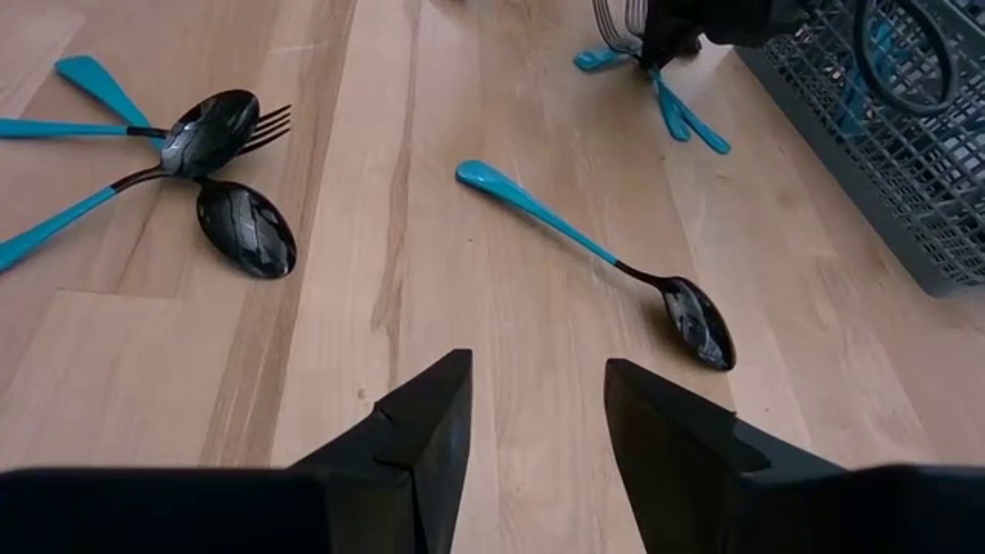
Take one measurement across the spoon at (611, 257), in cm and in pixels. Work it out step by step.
True size ≈ 18.4 cm
Edge pixels: (483, 161), (733, 349)
Size in the image = √((733 − 483)² + (349 − 161)²) = 313 px
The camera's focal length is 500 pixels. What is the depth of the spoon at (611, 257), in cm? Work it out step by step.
Distance = focal length × true size ÷ size in the image = 500 × 18.4 ÷ 313 = 29.4 cm
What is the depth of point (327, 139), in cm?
28.6
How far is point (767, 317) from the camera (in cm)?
31.9
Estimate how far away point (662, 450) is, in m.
0.08
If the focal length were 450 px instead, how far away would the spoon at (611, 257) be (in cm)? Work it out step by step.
Distance = focal length × true size ÷ size in the image = 450 × 18.4 ÷ 313 = 26.5 cm
